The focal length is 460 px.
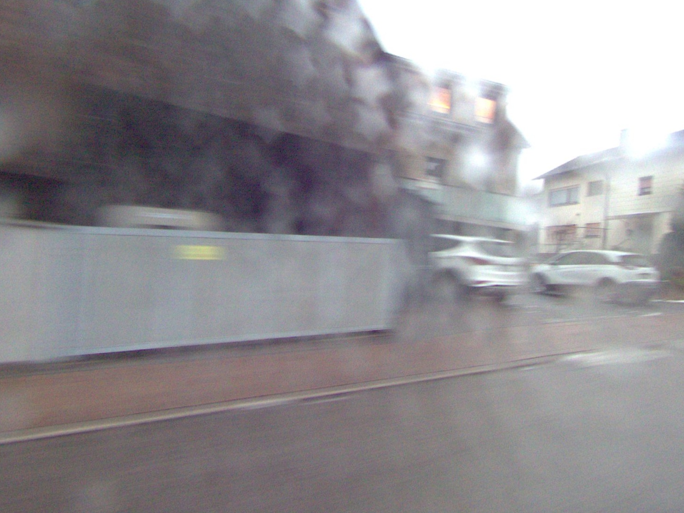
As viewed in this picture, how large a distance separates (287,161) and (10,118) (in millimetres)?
6247

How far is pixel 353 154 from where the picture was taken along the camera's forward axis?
9.63 metres

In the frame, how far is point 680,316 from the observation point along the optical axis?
36.6 feet

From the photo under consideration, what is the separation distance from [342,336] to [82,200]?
22.7 ft

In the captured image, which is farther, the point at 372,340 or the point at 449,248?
the point at 449,248

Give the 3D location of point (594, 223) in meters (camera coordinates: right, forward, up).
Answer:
(16.41, 29.88, 2.07)

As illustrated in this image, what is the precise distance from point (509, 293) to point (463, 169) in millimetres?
8974

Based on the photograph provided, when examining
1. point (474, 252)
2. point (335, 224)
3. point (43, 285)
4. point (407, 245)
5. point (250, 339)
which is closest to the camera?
point (43, 285)

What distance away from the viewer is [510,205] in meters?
18.1

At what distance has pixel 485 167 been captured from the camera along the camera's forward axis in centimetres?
1979

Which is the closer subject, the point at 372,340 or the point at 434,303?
the point at 372,340

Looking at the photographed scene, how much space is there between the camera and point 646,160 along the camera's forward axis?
26597 mm

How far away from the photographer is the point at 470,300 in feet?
38.8

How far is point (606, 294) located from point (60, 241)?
14.3 meters

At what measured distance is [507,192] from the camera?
19987 mm

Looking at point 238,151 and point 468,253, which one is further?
point 468,253

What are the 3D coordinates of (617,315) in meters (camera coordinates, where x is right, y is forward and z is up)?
(6.43, 10.73, -1.33)

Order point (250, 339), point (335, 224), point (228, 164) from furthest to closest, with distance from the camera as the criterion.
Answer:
point (228, 164), point (335, 224), point (250, 339)

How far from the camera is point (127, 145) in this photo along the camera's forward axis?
10.8m

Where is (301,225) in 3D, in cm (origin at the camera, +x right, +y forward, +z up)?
(-106, 1185, 77)

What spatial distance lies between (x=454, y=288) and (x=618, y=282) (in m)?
5.95

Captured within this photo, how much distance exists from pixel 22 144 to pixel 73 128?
0.61 m

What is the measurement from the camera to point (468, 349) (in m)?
7.18
